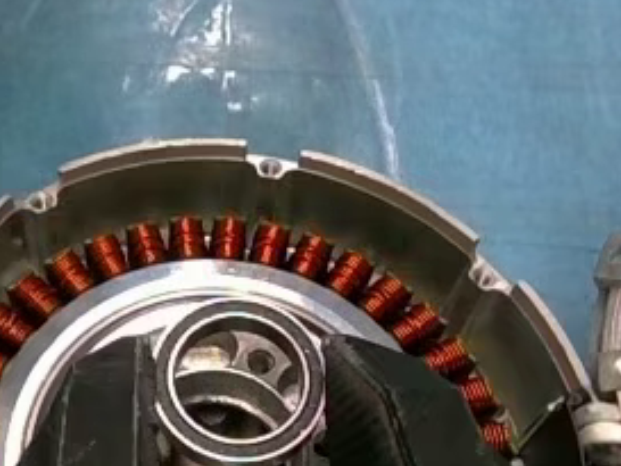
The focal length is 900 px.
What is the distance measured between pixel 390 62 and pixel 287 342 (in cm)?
10.0

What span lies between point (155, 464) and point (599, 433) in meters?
0.060

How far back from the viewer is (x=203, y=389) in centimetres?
10.6

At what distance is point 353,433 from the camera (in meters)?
0.087

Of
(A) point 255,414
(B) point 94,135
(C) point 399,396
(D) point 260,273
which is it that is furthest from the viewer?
(B) point 94,135

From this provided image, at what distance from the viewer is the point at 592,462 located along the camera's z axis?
4.36 inches

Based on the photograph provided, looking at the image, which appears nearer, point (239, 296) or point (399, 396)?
point (399, 396)

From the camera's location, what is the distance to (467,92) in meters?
0.192

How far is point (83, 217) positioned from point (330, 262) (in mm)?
36

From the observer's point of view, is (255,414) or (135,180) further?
(135,180)

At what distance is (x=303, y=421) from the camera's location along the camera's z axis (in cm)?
9.9

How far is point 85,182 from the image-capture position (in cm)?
12.6

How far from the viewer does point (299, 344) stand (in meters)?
0.107

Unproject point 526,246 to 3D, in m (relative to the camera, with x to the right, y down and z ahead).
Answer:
(0.038, 0.003, 0.170)

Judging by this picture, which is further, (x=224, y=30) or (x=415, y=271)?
(x=224, y=30)

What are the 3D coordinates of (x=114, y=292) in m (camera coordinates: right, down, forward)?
(-0.026, 0.008, 0.121)

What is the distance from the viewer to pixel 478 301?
5.00 inches

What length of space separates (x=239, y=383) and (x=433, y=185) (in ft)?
0.263

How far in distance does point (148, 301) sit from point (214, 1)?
99mm

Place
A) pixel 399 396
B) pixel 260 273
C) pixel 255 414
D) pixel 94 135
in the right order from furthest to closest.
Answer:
pixel 94 135 > pixel 260 273 > pixel 255 414 > pixel 399 396

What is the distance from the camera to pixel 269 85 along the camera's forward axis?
18.6 cm

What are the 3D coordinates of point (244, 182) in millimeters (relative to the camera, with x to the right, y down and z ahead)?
(-10, -7, 134)
